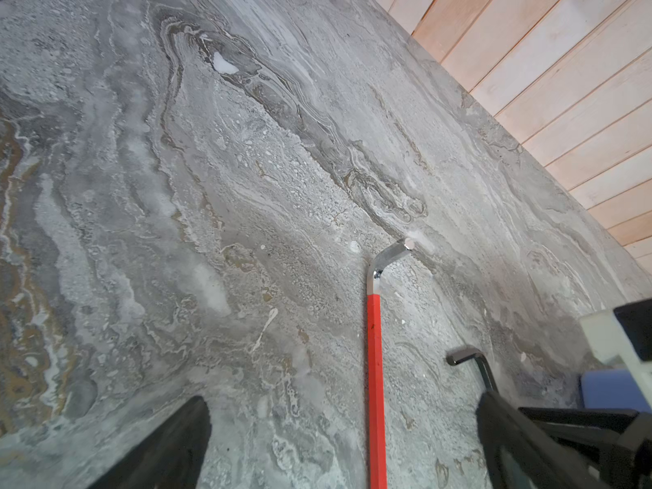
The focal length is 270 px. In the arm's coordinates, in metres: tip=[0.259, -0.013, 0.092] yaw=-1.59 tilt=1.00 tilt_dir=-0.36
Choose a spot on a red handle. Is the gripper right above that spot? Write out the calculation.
Red handle: pixel (375, 367)
Spot straight below the gripper: (272, 404)
Error right in the image ≈ 0.069 m
Error up in the image ≈ 0.020 m
Image right, in the arm's axes = (cos(yaw), sin(yaw)) = (cos(-1.59), sin(-1.59)) = (-0.019, -1.000)
Image up, in the arm's axes = (-sin(yaw), cos(yaw)) = (1.000, -0.019)
Move = error right × image right + error up × image up = 0.069 × (-0.019, -1.000) + 0.020 × (1.000, -0.019) = (0.019, -0.069) m
New position = tip + move = (0.259, -0.013) + (0.019, -0.069) = (0.278, -0.082) m
Distance to move = √(0.019² + (-0.069)²) = 0.072 m
Lined up (within 0.02 m)? 0.072 ≥ 0.02, so no
